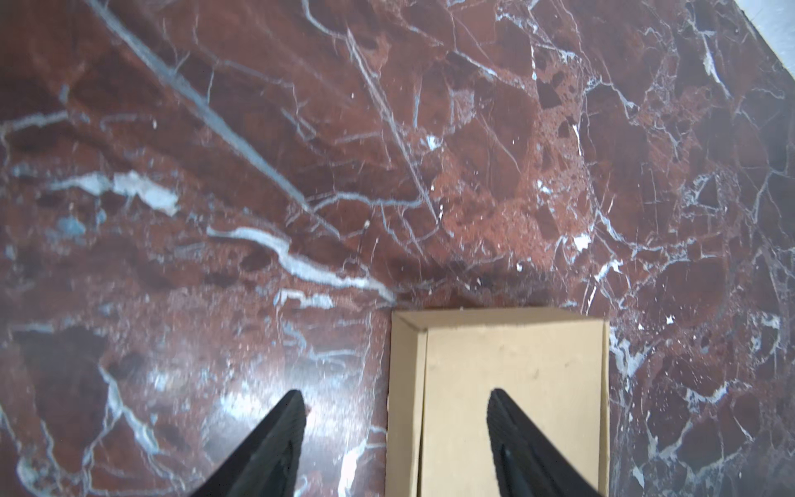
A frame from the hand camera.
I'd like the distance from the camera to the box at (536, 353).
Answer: Close to 18.5 cm.
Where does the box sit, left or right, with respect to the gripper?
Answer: I'm going with right.
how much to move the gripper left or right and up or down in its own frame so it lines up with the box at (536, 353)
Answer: It's 9.5 cm to the right and 5.3 cm down in the gripper's frame.
